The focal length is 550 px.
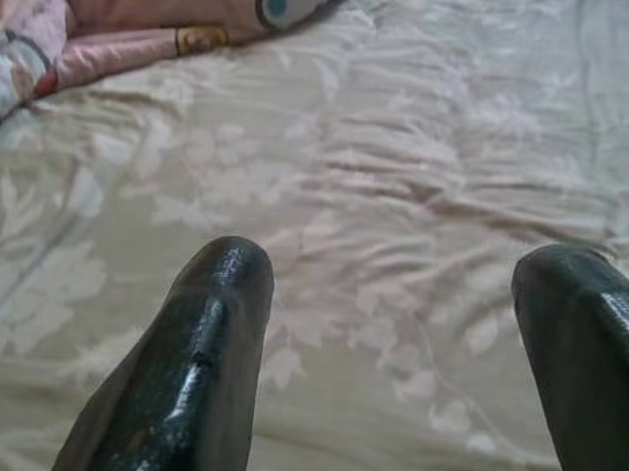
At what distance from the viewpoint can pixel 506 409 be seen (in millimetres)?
317

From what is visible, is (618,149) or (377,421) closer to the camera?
(377,421)

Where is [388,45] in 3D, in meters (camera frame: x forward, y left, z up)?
(0.704, -0.096, 0.249)

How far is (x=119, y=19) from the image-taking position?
0.684 m

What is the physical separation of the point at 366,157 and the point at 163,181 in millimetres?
188

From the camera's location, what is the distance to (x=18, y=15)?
0.615m

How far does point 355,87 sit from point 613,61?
1.085ft

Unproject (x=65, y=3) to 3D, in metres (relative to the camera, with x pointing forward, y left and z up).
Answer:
(0.661, 0.294, 0.275)

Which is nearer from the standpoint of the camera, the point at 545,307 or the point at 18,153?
the point at 545,307

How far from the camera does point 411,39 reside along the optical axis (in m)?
0.715

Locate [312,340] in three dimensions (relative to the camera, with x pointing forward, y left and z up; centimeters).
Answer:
(36.3, 0.2, -7.1)

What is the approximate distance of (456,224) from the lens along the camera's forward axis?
0.443 metres

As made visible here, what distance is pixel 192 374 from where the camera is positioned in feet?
0.204

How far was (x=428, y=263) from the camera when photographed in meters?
0.411

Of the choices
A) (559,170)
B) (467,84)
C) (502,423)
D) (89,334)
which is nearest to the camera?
(502,423)

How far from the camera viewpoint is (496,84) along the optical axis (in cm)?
62.0

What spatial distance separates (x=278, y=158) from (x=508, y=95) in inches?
11.02

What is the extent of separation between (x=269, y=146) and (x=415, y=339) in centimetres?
26.2

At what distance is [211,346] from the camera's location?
0.218 ft

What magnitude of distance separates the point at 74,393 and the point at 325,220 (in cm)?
22.1

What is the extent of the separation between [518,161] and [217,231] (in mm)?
290

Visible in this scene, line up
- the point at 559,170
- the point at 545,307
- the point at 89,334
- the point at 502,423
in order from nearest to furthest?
the point at 545,307 < the point at 502,423 < the point at 89,334 < the point at 559,170
